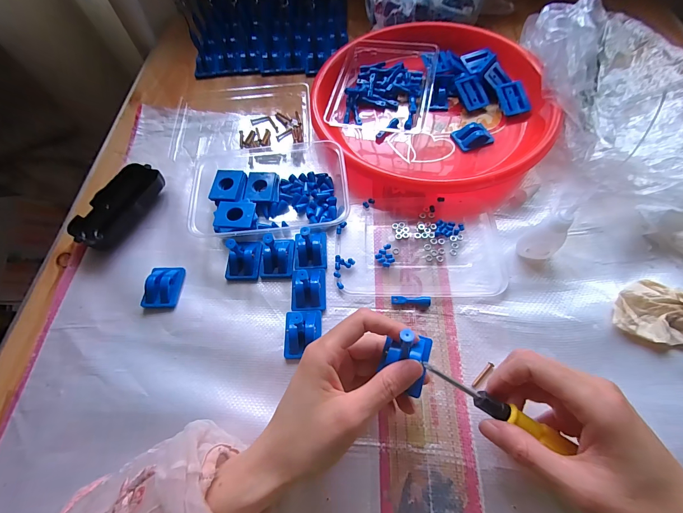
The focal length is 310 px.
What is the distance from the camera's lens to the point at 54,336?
310mm

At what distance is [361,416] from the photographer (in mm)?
200

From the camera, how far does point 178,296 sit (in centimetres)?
32.1

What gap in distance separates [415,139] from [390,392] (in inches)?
12.16

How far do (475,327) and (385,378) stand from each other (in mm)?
125

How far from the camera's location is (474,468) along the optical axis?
0.241 m

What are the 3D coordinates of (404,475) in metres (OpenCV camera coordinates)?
(0.049, 0.169, 0.242)

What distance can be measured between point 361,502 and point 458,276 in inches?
8.28

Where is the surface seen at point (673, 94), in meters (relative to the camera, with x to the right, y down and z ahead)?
(0.353, -0.172, 0.332)

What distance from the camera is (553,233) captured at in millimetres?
283

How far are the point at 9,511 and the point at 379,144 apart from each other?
49.4cm

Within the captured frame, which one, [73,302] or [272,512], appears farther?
[73,302]

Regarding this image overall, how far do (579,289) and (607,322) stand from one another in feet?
0.117

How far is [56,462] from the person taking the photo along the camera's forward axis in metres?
0.256

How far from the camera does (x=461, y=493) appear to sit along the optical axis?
0.235 m

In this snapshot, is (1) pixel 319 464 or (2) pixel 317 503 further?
(2) pixel 317 503

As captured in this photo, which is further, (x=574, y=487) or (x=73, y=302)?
(x=73, y=302)

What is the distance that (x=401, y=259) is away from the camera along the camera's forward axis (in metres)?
0.328

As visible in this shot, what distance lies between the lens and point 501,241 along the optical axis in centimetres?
33.0

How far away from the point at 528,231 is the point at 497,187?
7.9 centimetres

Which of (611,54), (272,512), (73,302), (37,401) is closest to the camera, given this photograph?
(272,512)

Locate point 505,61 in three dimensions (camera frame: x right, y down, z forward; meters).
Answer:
(0.229, -0.272, 0.438)

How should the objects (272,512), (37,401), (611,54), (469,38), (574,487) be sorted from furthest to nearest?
(469,38)
(611,54)
(37,401)
(272,512)
(574,487)
